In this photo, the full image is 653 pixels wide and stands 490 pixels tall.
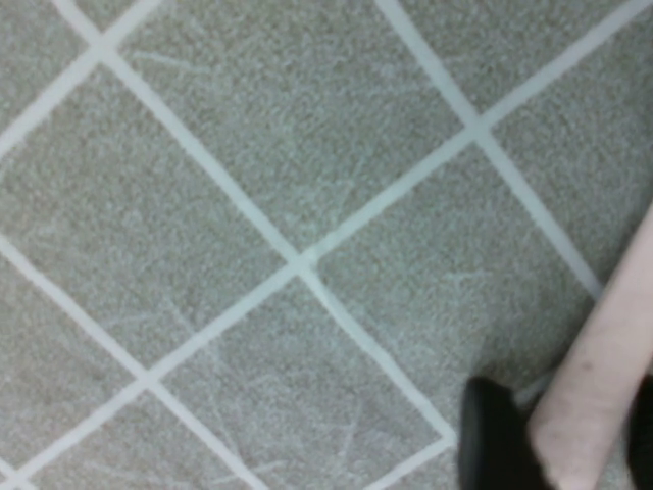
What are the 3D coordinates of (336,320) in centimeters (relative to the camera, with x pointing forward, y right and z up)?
(11.9, 0.2, -1.2)

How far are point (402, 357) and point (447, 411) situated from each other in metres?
0.02

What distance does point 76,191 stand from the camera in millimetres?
112

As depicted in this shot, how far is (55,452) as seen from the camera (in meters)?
0.13

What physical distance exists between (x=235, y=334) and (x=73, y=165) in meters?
0.04

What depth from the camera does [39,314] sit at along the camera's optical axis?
0.395 feet

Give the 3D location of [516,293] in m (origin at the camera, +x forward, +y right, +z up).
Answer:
(0.117, 0.036, -0.007)

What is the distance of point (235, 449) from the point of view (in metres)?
0.13

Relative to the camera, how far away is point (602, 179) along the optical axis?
110 millimetres

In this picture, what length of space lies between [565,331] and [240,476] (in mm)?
73

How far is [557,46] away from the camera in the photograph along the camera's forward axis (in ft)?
0.34

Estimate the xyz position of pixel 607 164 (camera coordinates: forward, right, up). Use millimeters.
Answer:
(109, 49, 16)

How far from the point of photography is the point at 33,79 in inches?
4.15

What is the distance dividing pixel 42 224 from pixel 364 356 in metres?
0.07

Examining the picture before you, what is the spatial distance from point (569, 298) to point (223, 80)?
0.244 ft

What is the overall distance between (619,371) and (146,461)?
3.71 inches

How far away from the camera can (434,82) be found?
10.5cm

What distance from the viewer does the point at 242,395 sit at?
0.12m
